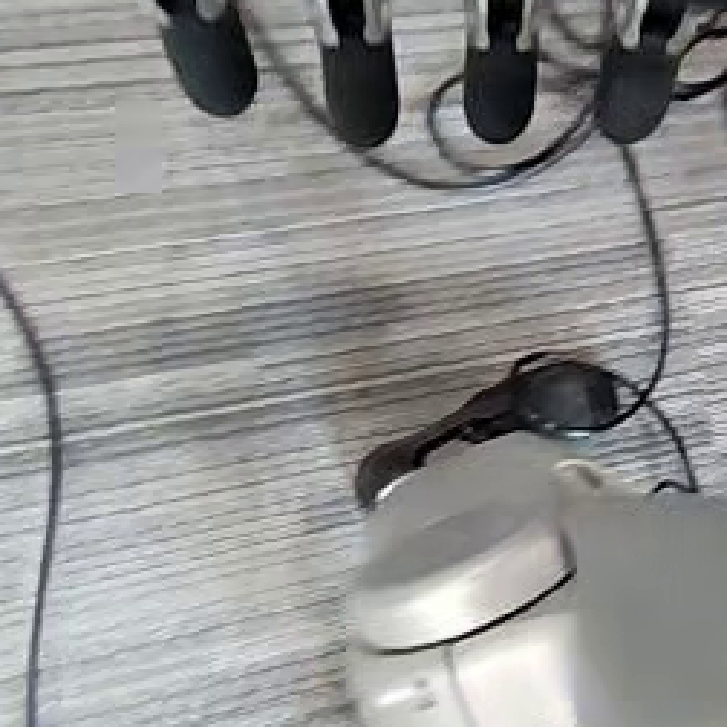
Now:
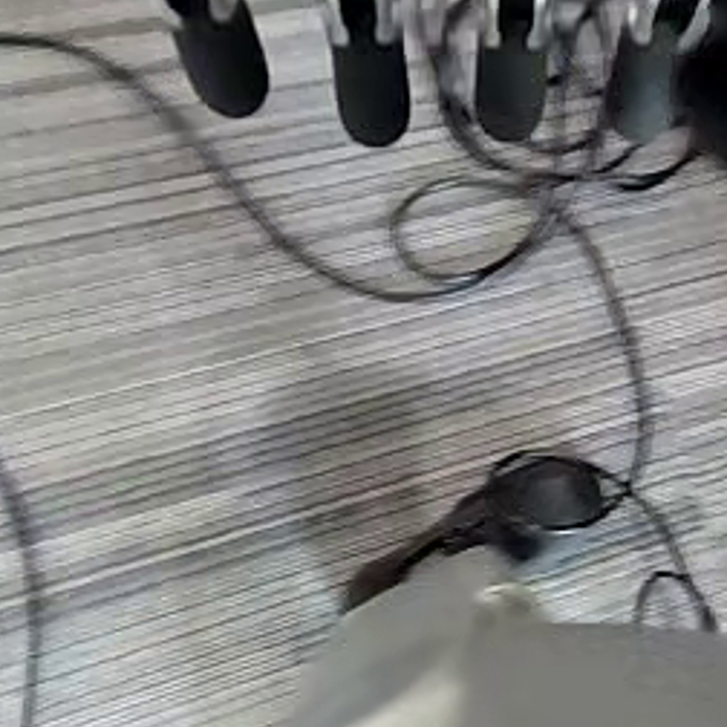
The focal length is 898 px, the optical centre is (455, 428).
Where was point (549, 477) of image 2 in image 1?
[566, 380]
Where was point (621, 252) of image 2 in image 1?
[655, 162]
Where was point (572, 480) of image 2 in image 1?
[589, 385]
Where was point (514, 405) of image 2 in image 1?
[539, 305]
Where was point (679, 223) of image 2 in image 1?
[713, 138]
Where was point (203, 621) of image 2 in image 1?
[220, 483]
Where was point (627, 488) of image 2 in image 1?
[643, 398]
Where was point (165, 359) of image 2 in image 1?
[192, 220]
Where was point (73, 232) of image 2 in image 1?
[104, 76]
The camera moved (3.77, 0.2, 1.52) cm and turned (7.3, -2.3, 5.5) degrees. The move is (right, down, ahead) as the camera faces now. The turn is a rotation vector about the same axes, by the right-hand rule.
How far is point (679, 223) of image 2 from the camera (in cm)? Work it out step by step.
In image 1: (713, 138)
Lens distortion: small
Corrected for the turn = (713, 138) rotated by (-7.3, 2.3, -5.5) degrees = (720, 233)
Parallax in x = 720 - 679 = 41 px
Pixels from centre = 720 - 455 = 265 px
Depth = (focal length · move right - pixels from centre · move ahead) / parallax = (898 · 3.77 - 265 · 1.52) / 41 = (3385.46 - 402.8) / 41 = 2982.66 / 41 = 72.7 cm
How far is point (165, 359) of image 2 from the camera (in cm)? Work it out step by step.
In image 1: (192, 220)
Lens distortion: small
Corrected for the turn = (192, 220) rotated by (-7.3, 2.3, -5.5) degrees = (223, 363)
Parallax in x = 223 - 165 = 58 px
Pixels from centre = 223 - 455 = -232 px
Depth = (focal length · move right - pixels from centre · move ahead) / parallax = (898 · 3.77 - (-232) · 1.52) / 58 = (3385.46 - (-352.64)) / 58 = 3738.1 / 58 = 64.5 cm
